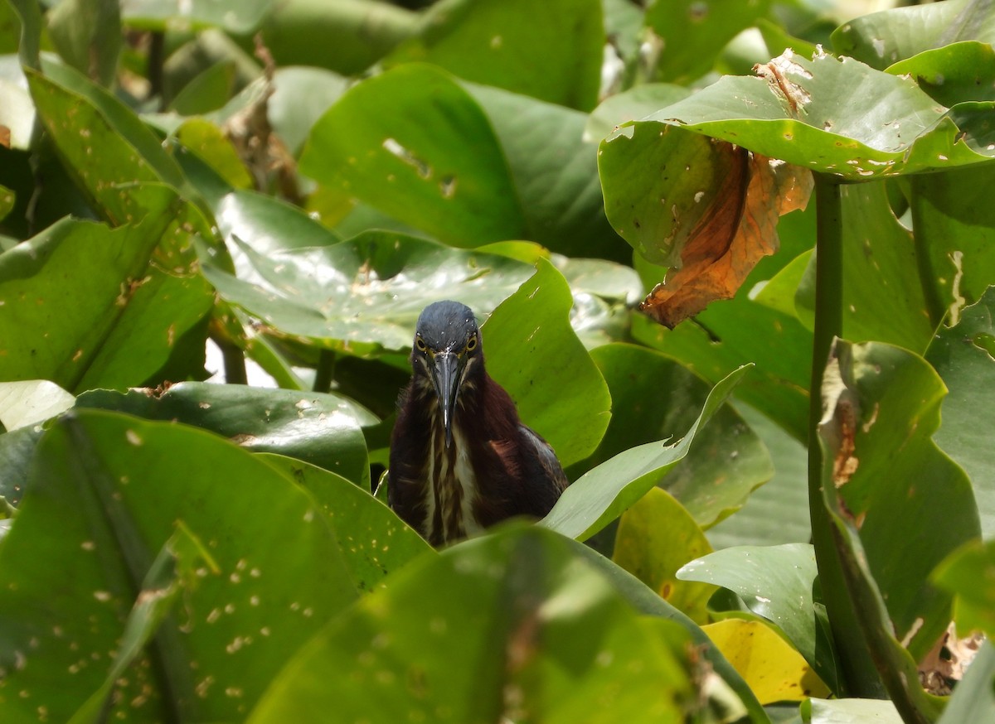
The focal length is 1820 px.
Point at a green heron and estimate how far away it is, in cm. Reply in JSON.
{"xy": [463, 439], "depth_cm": 154.4}
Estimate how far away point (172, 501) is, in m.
0.981
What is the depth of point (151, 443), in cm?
96.3
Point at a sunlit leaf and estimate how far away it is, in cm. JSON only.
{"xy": [546, 363], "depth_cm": 137.5}
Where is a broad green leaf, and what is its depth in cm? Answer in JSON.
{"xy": [365, 288], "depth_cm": 148.3}
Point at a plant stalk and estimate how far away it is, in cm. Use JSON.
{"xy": [820, 519], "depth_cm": 112.9}
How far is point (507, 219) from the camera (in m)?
1.666
